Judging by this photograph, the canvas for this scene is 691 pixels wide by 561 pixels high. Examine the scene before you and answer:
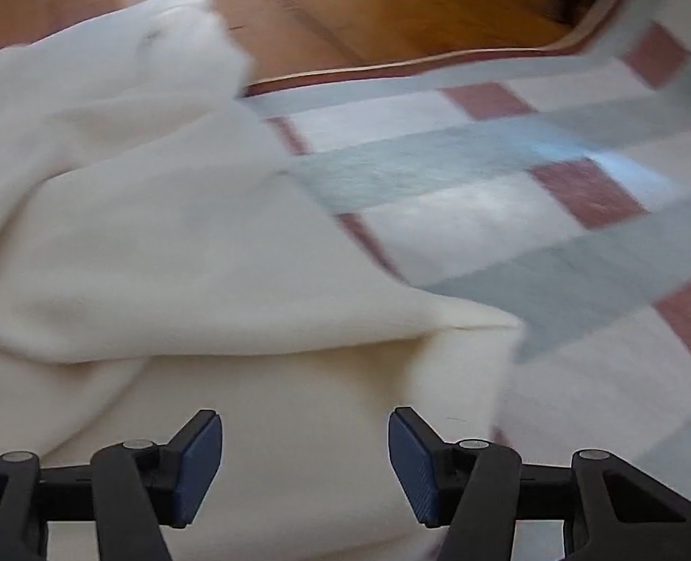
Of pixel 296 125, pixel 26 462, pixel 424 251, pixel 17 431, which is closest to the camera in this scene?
pixel 26 462

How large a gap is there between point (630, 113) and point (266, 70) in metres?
0.319

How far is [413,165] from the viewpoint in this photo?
356 millimetres

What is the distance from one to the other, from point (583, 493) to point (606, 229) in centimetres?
28.1

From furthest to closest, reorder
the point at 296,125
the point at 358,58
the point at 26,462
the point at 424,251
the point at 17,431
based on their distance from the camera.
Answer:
the point at 358,58 → the point at 296,125 → the point at 424,251 → the point at 17,431 → the point at 26,462

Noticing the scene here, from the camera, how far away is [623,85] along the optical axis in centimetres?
44.2

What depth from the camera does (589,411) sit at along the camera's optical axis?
0.788ft

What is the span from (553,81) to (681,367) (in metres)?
0.292

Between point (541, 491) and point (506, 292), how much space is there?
8.34 inches

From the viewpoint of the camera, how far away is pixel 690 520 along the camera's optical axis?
65 mm

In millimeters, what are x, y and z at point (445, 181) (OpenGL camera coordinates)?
(65, 63, -346)

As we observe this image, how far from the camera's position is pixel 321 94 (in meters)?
0.413

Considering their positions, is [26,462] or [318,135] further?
[318,135]

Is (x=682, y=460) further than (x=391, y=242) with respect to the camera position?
No

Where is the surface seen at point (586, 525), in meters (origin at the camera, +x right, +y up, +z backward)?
(0.035, -0.034, -0.067)

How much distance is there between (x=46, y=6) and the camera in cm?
59.0

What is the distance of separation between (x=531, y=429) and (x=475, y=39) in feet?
1.457

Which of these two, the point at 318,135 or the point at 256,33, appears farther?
the point at 256,33

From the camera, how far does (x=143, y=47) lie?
433 millimetres

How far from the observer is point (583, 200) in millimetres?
336

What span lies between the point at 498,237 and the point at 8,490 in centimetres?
28.8

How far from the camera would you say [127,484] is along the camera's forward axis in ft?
0.253

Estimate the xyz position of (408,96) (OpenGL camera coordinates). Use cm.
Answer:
(5.1, 14.5, -41.4)
